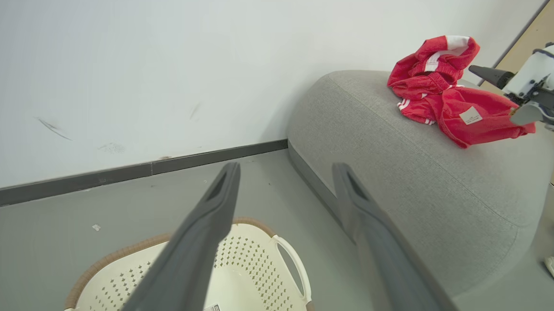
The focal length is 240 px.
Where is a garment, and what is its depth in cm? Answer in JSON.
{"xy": [468, 111], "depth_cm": 39.9}
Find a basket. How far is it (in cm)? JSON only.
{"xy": [252, 284], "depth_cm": 43.9}
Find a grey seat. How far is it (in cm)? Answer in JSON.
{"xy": [460, 196], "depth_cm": 37.6}
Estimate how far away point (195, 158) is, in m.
0.630
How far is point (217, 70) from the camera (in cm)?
49.6
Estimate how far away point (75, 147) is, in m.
0.440
